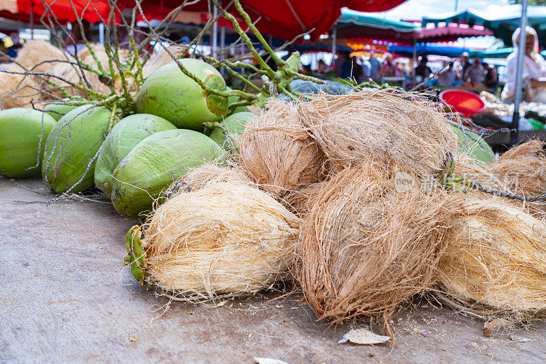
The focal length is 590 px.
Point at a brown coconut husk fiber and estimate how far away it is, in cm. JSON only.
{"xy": [371, 244], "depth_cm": 83.7}
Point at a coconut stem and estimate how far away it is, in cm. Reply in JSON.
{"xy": [136, 254], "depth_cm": 89.7}
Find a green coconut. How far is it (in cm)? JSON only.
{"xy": [157, 167], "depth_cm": 109.3}
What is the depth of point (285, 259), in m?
0.916
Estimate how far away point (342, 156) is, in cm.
95.5
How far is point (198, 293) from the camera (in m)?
0.889
